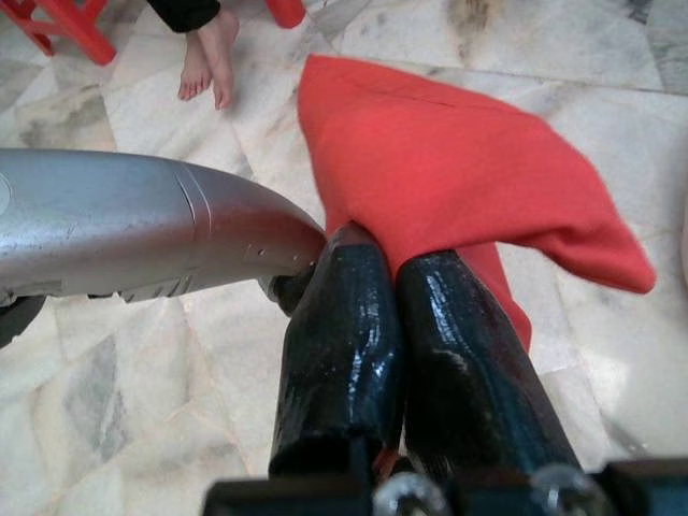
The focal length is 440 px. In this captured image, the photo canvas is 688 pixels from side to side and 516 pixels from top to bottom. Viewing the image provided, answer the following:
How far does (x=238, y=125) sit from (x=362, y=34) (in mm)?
370

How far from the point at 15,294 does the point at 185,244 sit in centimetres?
8.3

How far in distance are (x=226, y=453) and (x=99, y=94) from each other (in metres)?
1.143

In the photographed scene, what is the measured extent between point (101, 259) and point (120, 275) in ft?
0.066

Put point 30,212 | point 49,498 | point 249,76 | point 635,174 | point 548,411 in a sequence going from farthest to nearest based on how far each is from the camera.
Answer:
point 249,76 > point 49,498 > point 635,174 > point 30,212 > point 548,411

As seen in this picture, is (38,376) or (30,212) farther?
(38,376)

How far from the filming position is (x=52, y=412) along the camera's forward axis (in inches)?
38.39

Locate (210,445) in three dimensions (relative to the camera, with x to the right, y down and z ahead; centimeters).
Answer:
(-25.5, 36.9, 82.5)

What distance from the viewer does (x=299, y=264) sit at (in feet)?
1.181

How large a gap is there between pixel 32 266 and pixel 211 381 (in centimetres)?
72.2

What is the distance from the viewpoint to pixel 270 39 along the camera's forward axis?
1142 millimetres

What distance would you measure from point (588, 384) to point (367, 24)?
90.0 cm

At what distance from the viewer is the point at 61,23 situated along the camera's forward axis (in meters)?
1.286

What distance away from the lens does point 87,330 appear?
3.341ft

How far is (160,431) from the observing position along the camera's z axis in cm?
87.0

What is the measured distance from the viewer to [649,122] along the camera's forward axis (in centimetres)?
76.3

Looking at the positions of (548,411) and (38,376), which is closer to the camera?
(548,411)

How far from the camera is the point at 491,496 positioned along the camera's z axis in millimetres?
54

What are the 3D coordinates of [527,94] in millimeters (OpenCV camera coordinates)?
(360, -311, 851)

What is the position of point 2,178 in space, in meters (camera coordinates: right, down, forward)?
(-0.160, -0.034, 0.203)

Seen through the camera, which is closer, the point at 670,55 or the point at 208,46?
the point at 670,55

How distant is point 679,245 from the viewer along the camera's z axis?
67.5 cm

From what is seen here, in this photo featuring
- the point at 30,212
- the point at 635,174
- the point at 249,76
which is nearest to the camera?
the point at 30,212
